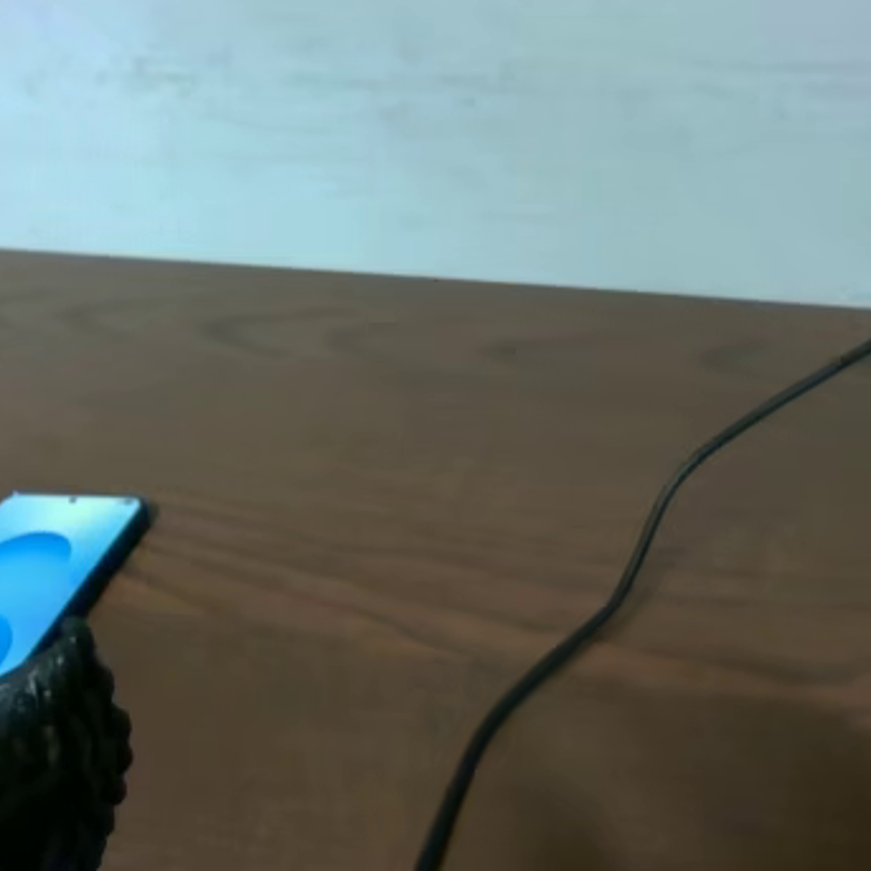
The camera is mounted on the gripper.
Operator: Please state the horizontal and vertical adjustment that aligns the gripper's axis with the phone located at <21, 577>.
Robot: left: 205 mm, down: 135 mm
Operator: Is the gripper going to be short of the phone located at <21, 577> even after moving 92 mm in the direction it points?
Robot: yes
